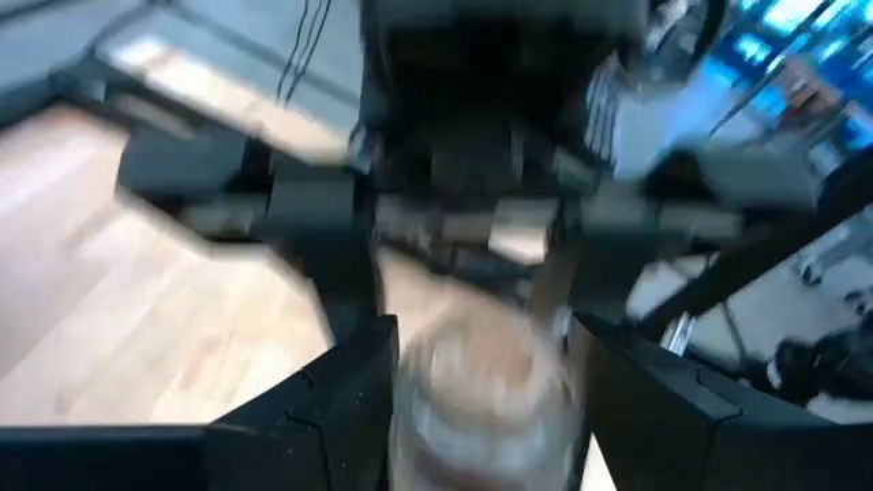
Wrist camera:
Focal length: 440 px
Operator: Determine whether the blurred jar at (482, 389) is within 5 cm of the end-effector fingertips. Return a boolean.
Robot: true
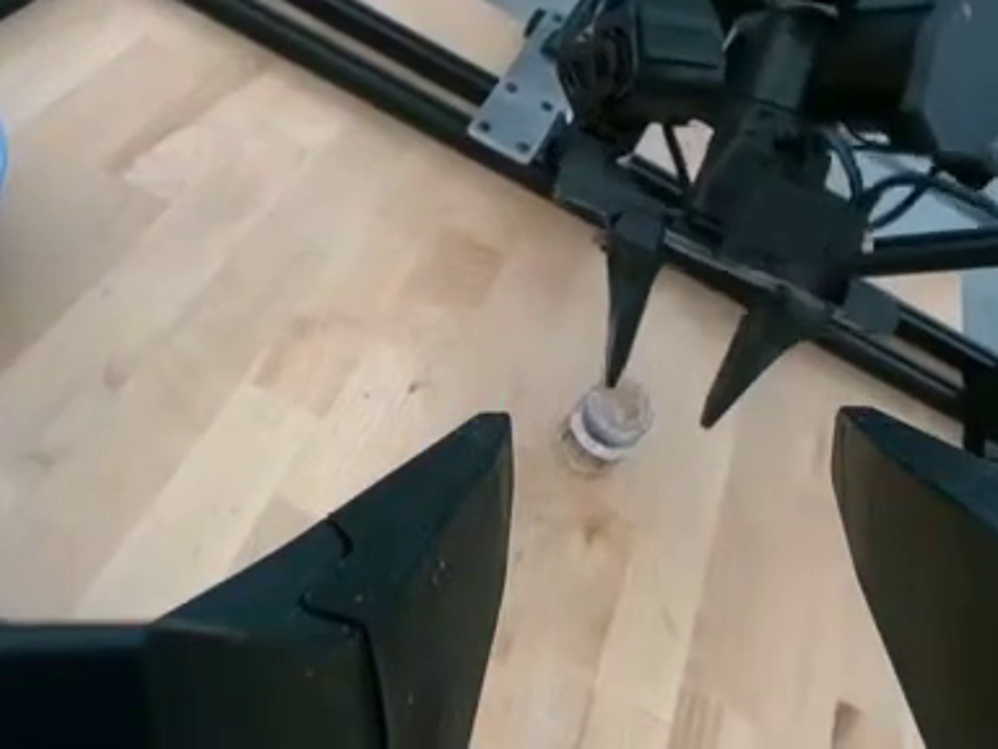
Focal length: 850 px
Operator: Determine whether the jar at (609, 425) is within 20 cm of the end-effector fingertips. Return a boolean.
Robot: false
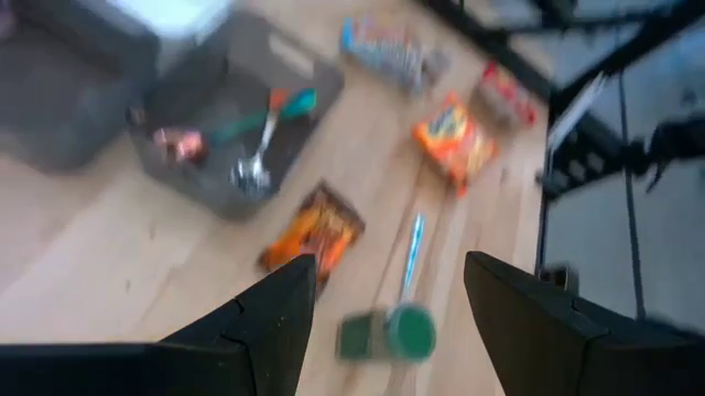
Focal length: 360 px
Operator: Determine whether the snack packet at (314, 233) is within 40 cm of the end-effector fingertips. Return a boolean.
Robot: true
